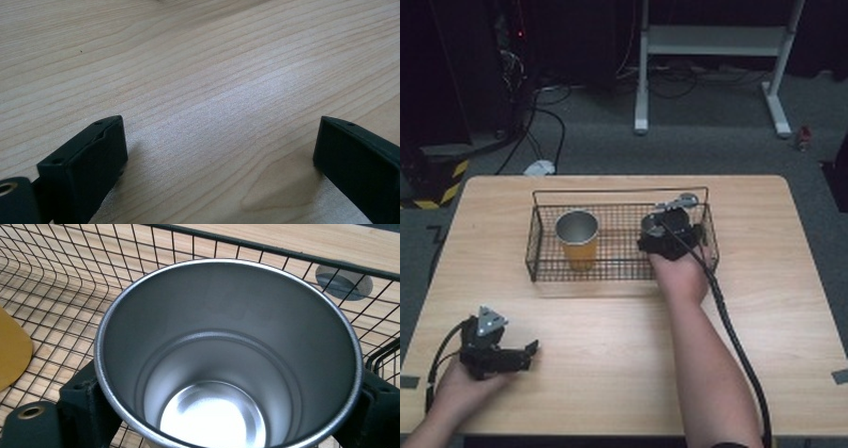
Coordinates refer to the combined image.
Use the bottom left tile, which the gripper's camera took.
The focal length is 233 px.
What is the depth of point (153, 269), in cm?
21.3
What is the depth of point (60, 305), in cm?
19.5
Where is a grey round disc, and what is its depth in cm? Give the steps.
Pixel: (344, 282)
Edge pixels: (316, 279), (371, 290)
Apparent size = √((371 − 316)² + (290 − 279)²) = 56 px
Actual size ≈ 4.8 cm
Distance = focal length × actual size ÷ apparent size = 233 × 4.8 ÷ 56 = 20.0 cm
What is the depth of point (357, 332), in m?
0.184
